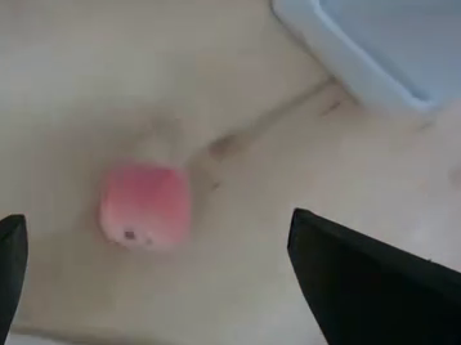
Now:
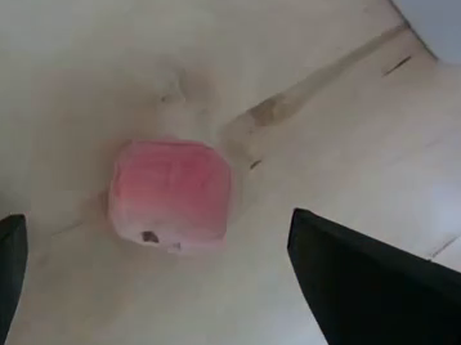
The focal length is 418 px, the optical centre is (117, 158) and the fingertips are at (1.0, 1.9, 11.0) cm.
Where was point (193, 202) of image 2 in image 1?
[161, 208]
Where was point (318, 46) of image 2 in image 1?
[263, 95]
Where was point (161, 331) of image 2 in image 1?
[144, 317]
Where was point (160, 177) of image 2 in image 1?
[138, 191]
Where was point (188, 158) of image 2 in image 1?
[162, 178]
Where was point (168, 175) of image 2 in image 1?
[145, 190]
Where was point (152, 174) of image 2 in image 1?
[132, 189]
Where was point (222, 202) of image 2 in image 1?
[190, 211]
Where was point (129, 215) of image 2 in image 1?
[114, 220]
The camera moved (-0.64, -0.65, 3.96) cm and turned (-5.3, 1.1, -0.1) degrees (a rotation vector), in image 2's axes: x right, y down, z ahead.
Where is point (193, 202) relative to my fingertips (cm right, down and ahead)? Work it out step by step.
Same point in image 1: (161, 208)
Lens distortion: small
With the camera's turn undone = (161, 208) rotated by (5.3, -1.1, 0.1) degrees = (153, 169)
Shift in x = 153 - 193 = -40 px
Pixels from centre = 153 - 117 = 36 px
Depth = (focal length × move right - pixels from centre × move ahead) / shift = (418 × (-0.64) - 36 × 3.96) / (-40) = (-267.52 - 142.56) / (-40) = -410.08 / (-40) = 10.3 cm
Right of the camera = (x - centre x) × depth / focal length = (193 - 117) × 10.3 / 418 = 1.9 cm
Down from the camera = (y - centre y) × depth / focal length = (202 - 158) × 10.3 / 418 = 1.1 cm
From the fingertips = (right, down, depth) - fingertips = (1.9, 1.1, 10.3) - (1.0, 1.9, 11.0) = (0.9, -0.8, -0.7) cm
Between the fingers? yes
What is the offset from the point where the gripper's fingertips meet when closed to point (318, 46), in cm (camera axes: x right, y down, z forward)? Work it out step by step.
Same point in image 1: (263, 95)
Lens distortion: small
With the camera's turn undone = (263, 95) rotated by (5.3, -1.1, 0.1) degrees = (257, 56)
Shift in x = 257 - 318 = -61 px
Pixels from centre = 257 - 117 = 140 px
Depth = (focal length × move right - pixels from centre × move ahead) / shift = (418 × (-0.64) - 140 × 3.96) / (-61) = (-267.52 - 554.4) / (-61) = -821.92 / (-61) = 13.5 cm
Right of the camera = (x - centre x) × depth / focal length = (318 - 117) × 13.5 / 418 = 6.5 cm
Down from the camera = (y - centre y) × depth / focal length = (46 - 158) × 13.5 / 418 = -3.6 cm
From the fingertips = (right, down, depth) - fingertips = (6.5, -3.6, 13.5) - (1.0, 1.9, 11.0) = (5.5, -5.5, 2.5) cm
Between the fingers? no
